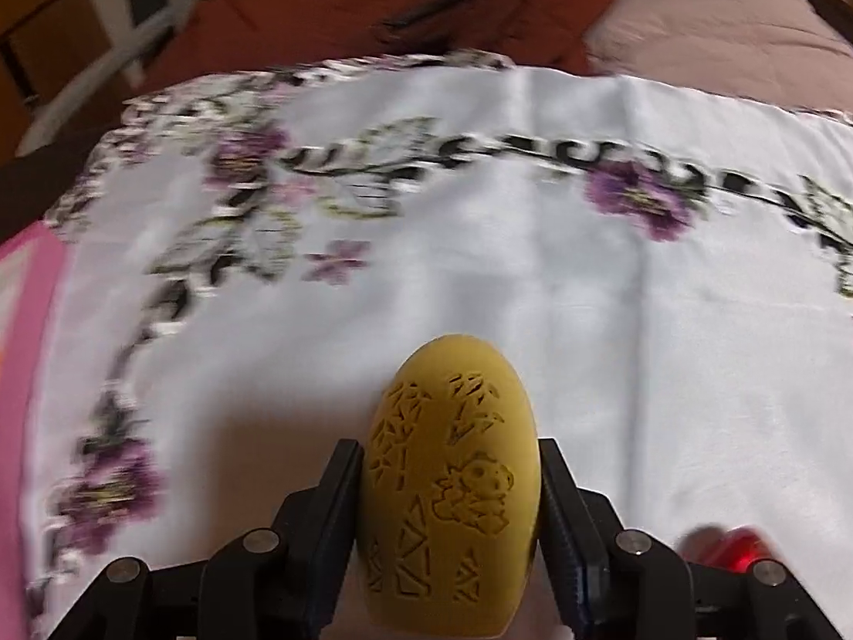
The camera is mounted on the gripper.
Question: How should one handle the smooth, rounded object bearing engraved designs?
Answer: Hold it gently but securely

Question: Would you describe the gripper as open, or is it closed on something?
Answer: The gripper is closed on a yellow, egg-shaped object.

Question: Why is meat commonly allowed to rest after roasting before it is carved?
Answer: Resting helps the meat retain its juices when it is carved.

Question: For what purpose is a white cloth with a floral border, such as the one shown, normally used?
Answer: Covering and decorating a surface

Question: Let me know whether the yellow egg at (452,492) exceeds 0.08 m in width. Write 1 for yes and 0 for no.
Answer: 0

